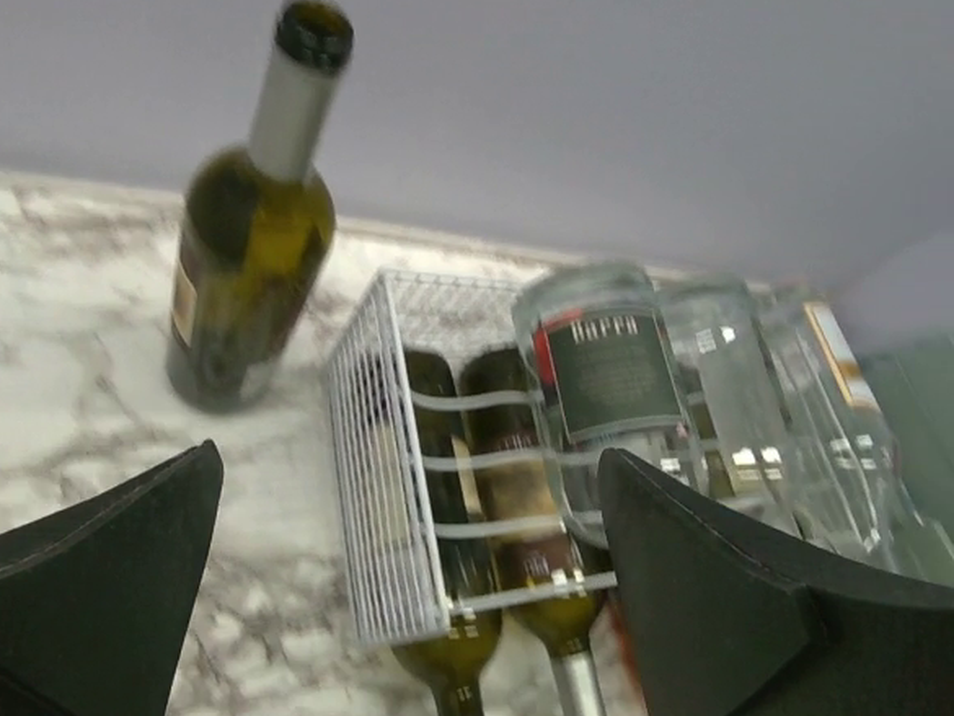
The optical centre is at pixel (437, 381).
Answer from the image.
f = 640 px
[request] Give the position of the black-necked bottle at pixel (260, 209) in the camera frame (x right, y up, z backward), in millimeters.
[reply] -80, 77, -287
